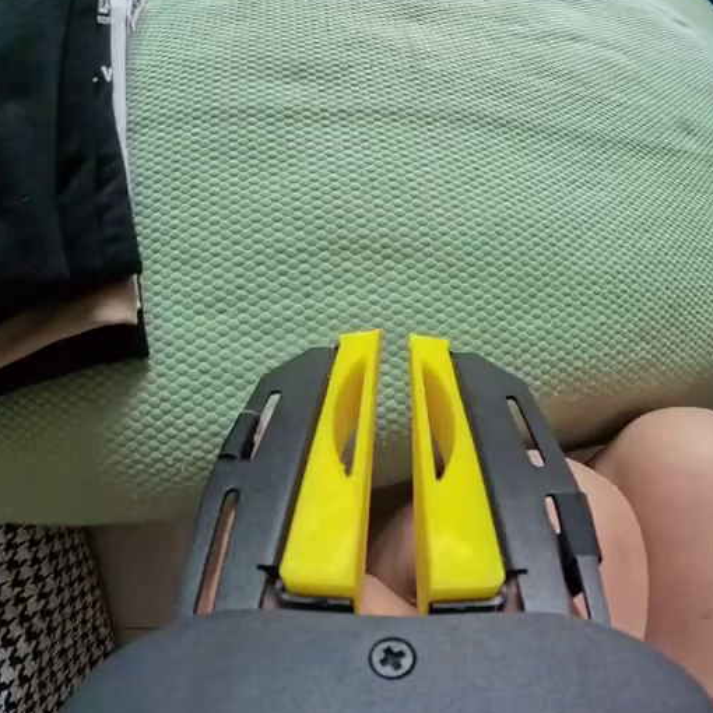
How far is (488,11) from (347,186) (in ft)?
1.186

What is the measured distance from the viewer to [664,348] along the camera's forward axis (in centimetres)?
29.4

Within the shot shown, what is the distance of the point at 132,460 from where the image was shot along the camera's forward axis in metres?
0.259

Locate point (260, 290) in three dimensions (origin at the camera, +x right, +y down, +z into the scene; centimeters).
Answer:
(-7.0, -4.8, 28.0)

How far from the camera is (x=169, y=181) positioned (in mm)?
280

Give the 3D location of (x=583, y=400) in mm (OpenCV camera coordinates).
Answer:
(192, 37, 294)

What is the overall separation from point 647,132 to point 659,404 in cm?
32.9

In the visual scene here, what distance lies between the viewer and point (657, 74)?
0.381 meters

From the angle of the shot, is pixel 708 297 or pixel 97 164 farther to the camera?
pixel 708 297

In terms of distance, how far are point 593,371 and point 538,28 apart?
18.11 inches

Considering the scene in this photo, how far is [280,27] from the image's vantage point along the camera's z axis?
1.045 feet

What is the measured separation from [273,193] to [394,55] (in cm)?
20.8

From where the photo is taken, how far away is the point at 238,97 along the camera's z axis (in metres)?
0.296

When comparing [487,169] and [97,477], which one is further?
[487,169]

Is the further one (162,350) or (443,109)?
(443,109)

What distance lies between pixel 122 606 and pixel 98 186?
848mm

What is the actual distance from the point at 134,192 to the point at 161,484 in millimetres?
228

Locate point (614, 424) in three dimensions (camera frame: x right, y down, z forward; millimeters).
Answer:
(245, 65, 318)

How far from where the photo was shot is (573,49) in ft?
1.216

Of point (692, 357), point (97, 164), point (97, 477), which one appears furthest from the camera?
point (692, 357)

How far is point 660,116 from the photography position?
0.354 meters

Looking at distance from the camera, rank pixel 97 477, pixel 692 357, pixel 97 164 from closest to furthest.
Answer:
pixel 97 164, pixel 97 477, pixel 692 357

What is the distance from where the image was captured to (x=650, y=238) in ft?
0.992
